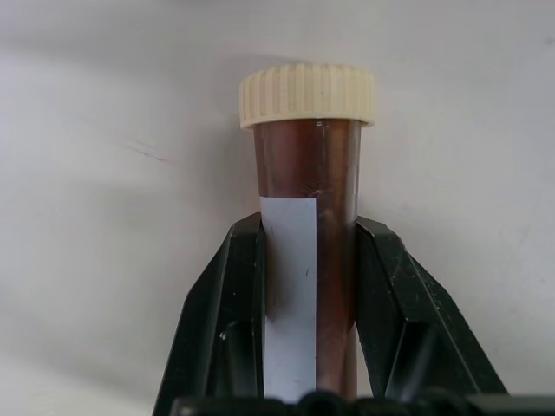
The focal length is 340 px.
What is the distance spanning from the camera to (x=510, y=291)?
0.100 meters

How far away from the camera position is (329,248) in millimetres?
77

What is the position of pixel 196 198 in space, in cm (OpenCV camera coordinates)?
(-2.5, -0.3, 10.6)

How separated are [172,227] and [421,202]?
0.250 ft

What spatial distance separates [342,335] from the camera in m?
0.084

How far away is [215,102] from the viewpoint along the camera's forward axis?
0.333ft

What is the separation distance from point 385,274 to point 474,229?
0.159 ft

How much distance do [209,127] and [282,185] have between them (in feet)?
0.126

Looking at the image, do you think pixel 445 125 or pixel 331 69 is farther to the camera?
pixel 445 125

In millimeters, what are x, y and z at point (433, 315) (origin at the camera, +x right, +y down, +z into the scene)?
(29, 20, 62)

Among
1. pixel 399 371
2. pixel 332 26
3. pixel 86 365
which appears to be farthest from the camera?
pixel 86 365

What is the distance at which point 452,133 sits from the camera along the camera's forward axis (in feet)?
0.316

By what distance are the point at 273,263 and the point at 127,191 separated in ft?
0.190

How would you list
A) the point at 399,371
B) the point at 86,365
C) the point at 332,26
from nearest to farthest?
the point at 399,371
the point at 332,26
the point at 86,365

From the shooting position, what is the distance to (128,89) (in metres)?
0.105

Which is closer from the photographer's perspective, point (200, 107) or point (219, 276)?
point (219, 276)

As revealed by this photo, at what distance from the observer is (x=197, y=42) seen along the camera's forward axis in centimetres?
10.0

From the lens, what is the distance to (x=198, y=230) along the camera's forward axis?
107mm

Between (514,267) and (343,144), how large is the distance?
0.069m

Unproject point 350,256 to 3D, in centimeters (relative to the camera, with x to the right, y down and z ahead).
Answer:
(1.8, 1.2, 8.1)

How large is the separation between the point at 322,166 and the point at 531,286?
3.05 inches

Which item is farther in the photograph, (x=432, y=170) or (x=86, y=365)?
(x=86, y=365)

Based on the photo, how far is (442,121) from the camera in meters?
0.096
